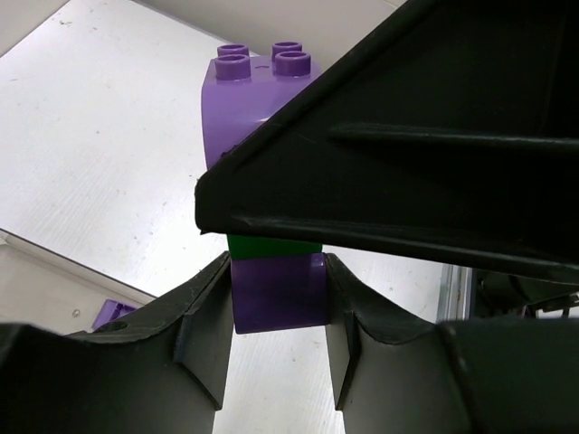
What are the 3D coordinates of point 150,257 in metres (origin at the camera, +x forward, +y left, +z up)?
(0.423, 0.170, -0.042)

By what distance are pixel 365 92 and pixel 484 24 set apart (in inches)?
0.97

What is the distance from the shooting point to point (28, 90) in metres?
0.474

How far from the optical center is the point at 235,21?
0.633 m

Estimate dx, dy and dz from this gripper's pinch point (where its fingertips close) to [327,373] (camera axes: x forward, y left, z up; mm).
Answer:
(270, -48, -165)

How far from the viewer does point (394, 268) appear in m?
0.507

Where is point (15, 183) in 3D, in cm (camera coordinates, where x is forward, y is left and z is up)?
(41.8, 33.0, 4.7)

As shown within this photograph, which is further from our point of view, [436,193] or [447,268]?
[447,268]

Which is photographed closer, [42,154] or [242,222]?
[242,222]

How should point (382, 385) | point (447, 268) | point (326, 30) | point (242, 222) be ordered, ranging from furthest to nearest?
point (326, 30), point (447, 268), point (242, 222), point (382, 385)

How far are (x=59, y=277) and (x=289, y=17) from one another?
52.5 cm

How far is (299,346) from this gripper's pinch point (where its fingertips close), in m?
0.306

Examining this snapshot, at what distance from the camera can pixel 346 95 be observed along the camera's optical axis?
0.236ft

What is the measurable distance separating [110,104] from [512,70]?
54.4 cm

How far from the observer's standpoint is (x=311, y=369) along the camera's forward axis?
1.368 ft

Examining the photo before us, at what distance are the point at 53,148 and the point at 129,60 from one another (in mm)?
191

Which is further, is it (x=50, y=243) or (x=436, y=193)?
(x=50, y=243)

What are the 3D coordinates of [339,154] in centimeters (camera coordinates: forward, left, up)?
(7.4, -1.0, 1.4)

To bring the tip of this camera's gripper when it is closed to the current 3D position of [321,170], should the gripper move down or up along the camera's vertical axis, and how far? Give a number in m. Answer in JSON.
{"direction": "up", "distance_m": 0.027}

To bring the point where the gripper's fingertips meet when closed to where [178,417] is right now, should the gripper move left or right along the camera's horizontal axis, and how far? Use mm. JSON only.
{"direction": "left", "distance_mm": 18}

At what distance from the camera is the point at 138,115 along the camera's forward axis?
1.655 feet

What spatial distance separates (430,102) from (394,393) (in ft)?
0.177

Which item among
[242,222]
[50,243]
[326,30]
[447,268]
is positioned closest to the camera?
[242,222]

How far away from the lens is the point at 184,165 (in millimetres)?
489

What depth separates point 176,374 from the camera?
69 mm

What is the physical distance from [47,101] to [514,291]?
0.676 m

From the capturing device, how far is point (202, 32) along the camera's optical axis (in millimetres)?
613
